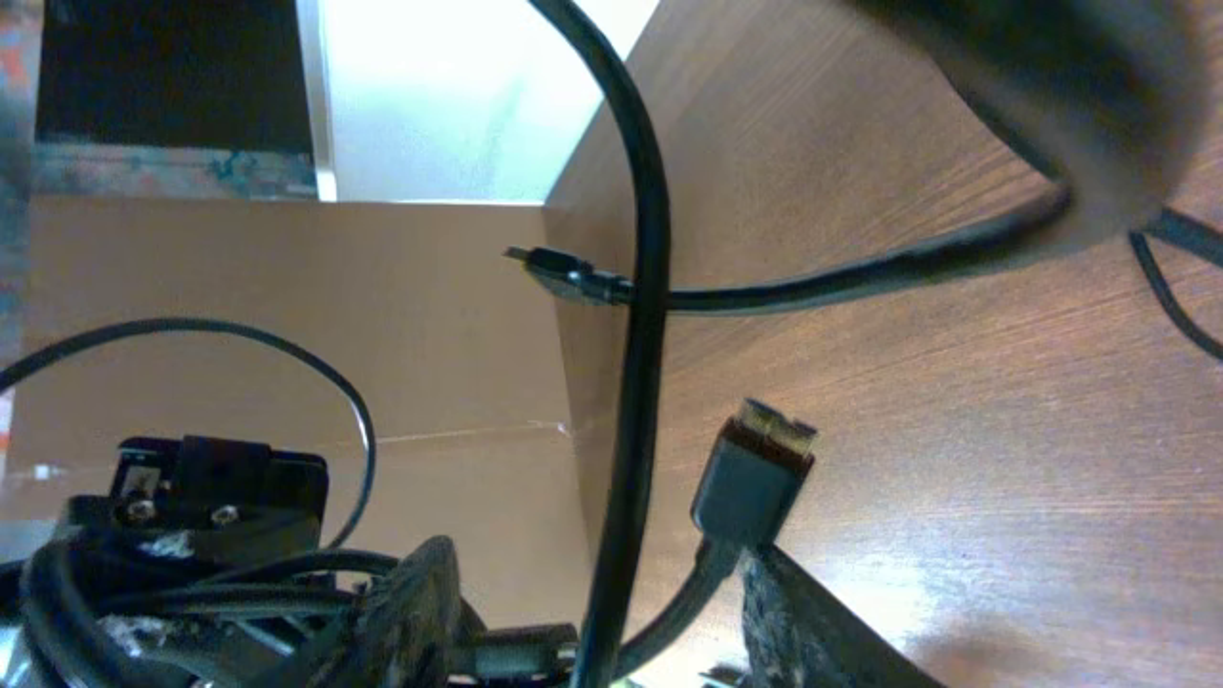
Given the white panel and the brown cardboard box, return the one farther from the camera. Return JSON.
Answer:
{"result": "brown cardboard box"}
